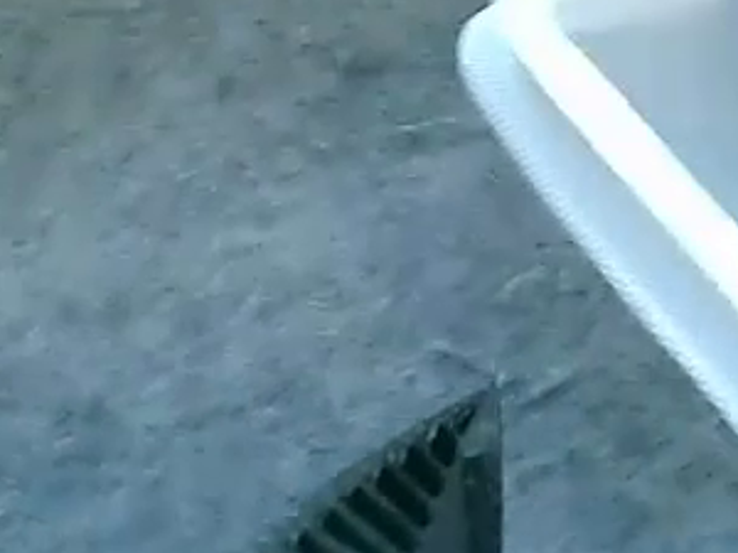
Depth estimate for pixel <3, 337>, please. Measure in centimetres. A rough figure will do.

approx. 26 cm

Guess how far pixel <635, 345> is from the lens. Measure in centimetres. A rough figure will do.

approx. 24 cm

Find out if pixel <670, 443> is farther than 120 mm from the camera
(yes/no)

yes

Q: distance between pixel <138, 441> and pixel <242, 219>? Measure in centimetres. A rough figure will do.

approx. 5 cm

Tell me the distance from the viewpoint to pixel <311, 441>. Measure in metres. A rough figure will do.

approx. 0.24 m

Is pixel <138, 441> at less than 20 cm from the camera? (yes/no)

no

